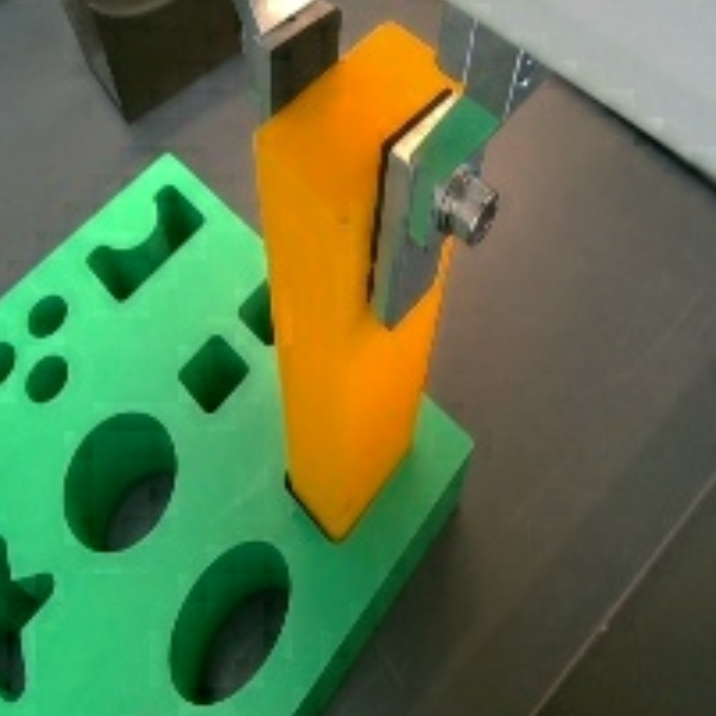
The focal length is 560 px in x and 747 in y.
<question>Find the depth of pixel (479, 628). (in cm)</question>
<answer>27.5 centimeters.</answer>
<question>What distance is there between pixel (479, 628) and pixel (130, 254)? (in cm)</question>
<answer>24.1 centimeters.</answer>
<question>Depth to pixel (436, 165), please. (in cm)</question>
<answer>11.0 centimeters.</answer>
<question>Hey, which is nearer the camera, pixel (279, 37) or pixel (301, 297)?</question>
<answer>Pixel (279, 37).</answer>
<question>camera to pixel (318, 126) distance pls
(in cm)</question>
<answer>12.9 centimeters.</answer>
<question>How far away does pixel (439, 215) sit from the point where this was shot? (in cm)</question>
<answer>11.2 centimeters.</answer>
